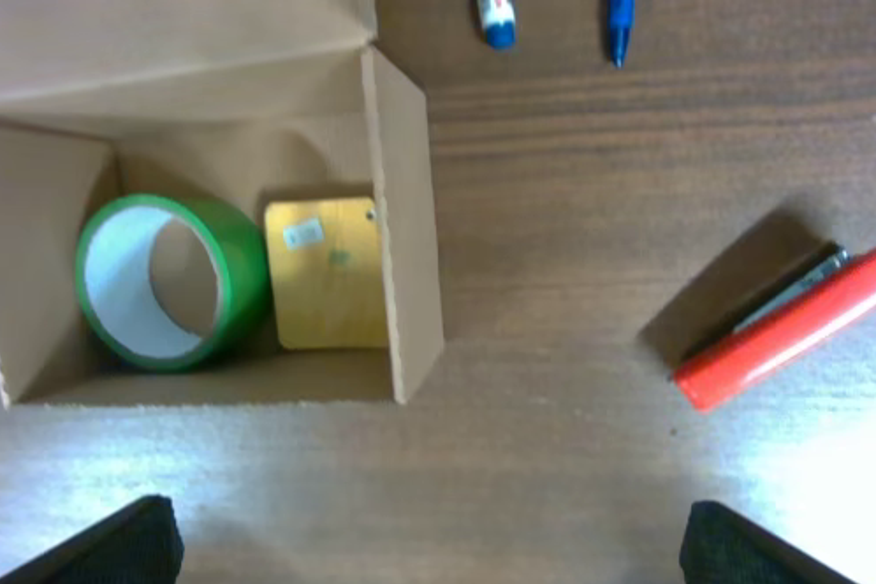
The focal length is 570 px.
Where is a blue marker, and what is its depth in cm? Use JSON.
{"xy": [498, 32], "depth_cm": 27.2}
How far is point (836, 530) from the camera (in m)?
0.303
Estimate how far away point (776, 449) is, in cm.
30.1
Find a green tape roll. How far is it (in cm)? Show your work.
Pixel: (134, 326)
Opposite edges: (76, 283), (268, 283)
Apparent size = 268 - 76 = 192 px
Actual size: about 9.8 cm
Depth = focal length * actual size / apparent size = 570 * 9.8 / 192 = 29.1 cm
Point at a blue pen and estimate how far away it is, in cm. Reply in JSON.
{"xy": [623, 25], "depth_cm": 26.5}
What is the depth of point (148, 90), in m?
0.237
